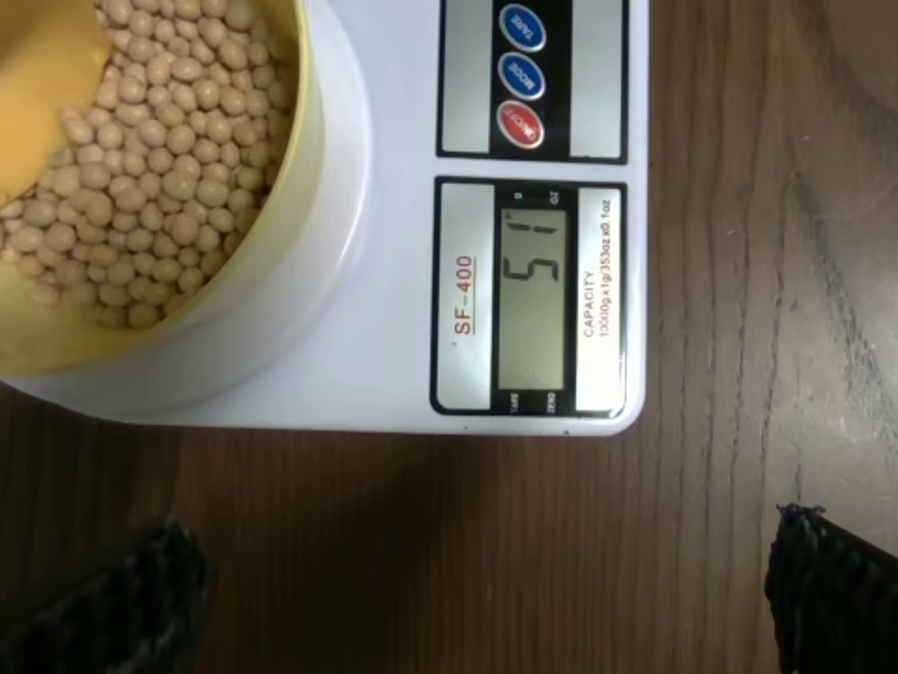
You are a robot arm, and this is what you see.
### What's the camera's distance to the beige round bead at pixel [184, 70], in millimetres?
153mm

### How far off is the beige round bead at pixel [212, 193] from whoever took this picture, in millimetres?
147mm

